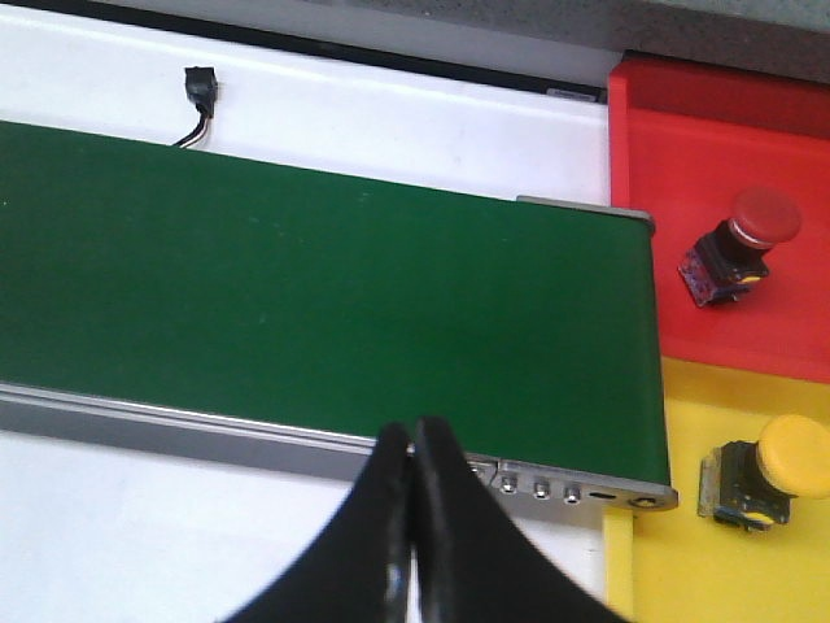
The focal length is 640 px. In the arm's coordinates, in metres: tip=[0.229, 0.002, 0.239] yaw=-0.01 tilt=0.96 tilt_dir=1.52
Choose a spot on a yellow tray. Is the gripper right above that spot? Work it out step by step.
Yellow tray: at (649, 571)
Going straight down, the gripper lands at: (404, 613)
Error right in the image ≈ 0.126 m
Error up in the image ≈ 0.029 m
Image right, in the arm's axes = (cos(yaw), sin(yaw)) = (cos(-0.01), sin(-0.01)) = (1.000, -0.010)
Image up, in the arm's axes = (-sin(yaw), cos(yaw)) = (0.010, 1.000)
Move = error right · image right + error up · image up = 0.126 · (1.000, -0.010) + 0.029 · (0.010, 1.000) = (0.126, 0.028) m
New position = tip + move = (0.229, 0.002) + (0.126, 0.028) = (0.355, 0.030) m
Distance to move = √(0.126² + 0.028²) = 0.129 m
Lined up (within 0.02 m)? 0.129 ≥ 0.02, so no
